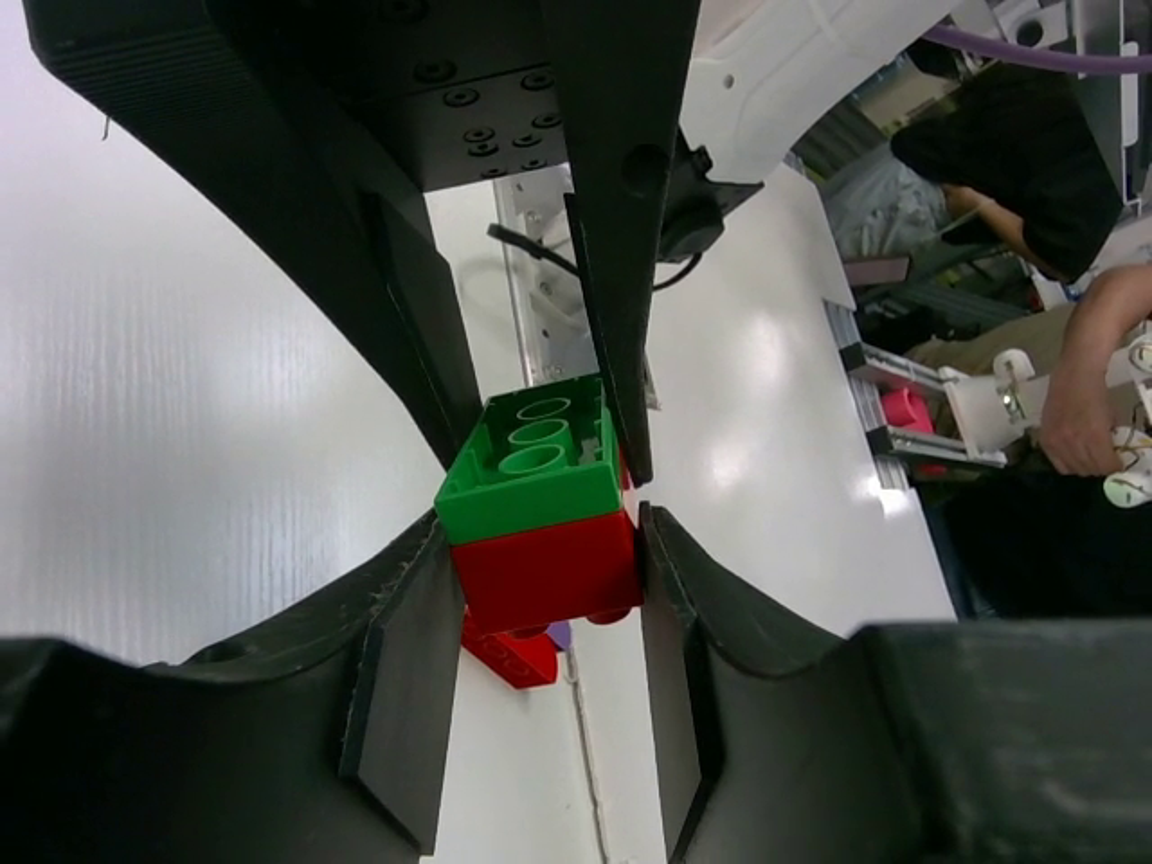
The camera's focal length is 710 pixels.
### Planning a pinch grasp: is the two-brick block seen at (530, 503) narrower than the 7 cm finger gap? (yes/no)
Yes

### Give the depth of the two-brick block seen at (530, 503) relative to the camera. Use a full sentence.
The distance between the lens and the two-brick block seen at (530, 503) is 12 cm.

